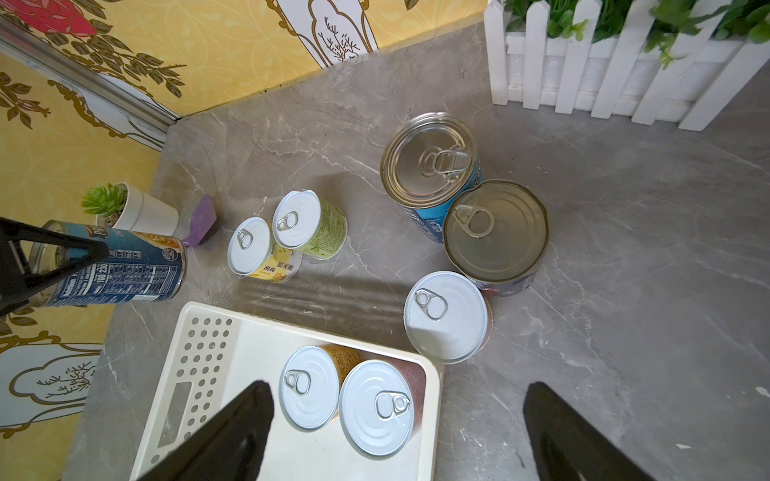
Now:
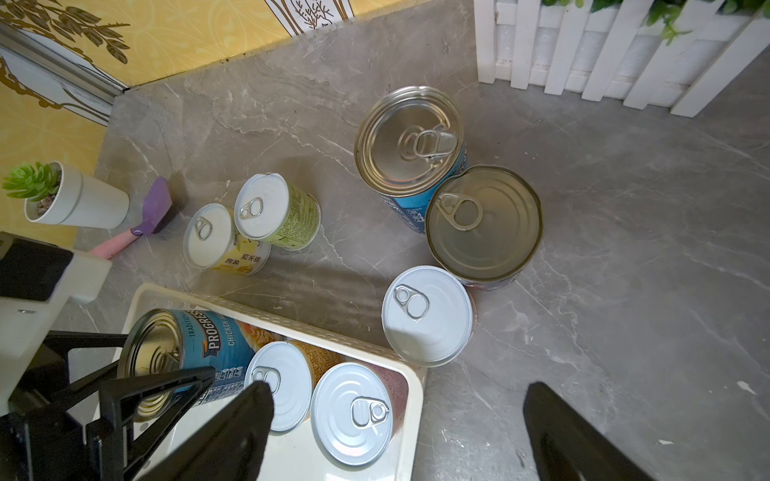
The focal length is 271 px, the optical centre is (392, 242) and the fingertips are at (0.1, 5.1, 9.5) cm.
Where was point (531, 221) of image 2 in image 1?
[538, 228]
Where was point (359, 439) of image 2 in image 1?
[383, 430]
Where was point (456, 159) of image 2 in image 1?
[470, 175]
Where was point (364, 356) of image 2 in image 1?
[387, 352]
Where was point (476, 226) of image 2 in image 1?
[488, 233]
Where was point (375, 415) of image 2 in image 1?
[397, 407]
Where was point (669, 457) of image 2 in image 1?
[688, 462]
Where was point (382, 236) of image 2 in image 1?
[404, 246]
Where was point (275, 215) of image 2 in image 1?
[308, 227]
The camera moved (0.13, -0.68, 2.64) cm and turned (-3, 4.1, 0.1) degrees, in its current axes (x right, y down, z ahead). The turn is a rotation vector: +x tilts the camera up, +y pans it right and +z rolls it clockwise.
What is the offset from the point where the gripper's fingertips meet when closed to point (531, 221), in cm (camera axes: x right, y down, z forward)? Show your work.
Same point in image 1: (538, 228)
Lens distortion: small
Corrected for the turn = (538, 228) rotated by (3, -4.1, -0.1) degrees = (514, 214)
Disparity in x = 514 - 531 = -17 px
Pixels from centre = 514 - 392 = 122 px
Depth = (focal length * move right - pixels from centre * move ahead) / disparity = (271 * 0.13 - 122 * 2.64) / (-17) = (35.23 - 322.08) / (-17) = -286.85 / (-17) = 16.9 cm
Right of the camera = (x - centre x) * depth / focal length = (531 - 392) * 16.9 / 271 = 8.7 cm
Down from the camera = (y - centre y) * depth / focal length = (221 - 242) * 16.9 / 271 = -1.3 cm
Offset = (right, down, depth) - fingertips = (8.7, -1.3, 16.9) - (0.1, 5.1, 9.5) = (8.6, -6.4, 7.4) cm
Between the fingers? no
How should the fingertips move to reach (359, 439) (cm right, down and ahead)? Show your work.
Same point in image 1: (383, 430)
Lens distortion: small
Corrected for the turn = (383, 430) rotated by (3, -4.1, -0.1) degrees = (364, 411)
Disparity in y = 411 - 439 = -28 px
Pixels from centre = 411 - 242 = 169 px
Depth = (focal length * move down - pixels from centre * move ahead) / disparity = (271 * (-0.68) - 169 * 2.64) / (-28) = (-184.28 - 446.16) / (-28) = -630.44 / (-28) = 22.5 cm
Right of the camera ~ -2.9 cm
Down from the camera ~ 15.3 cm
Offset = (right, down, depth) - fingertips = (-2.9, 15.3, 22.5) - (0.1, 5.1, 9.5) = (-3.0, 10.2, 13.0) cm
Between the fingers? no
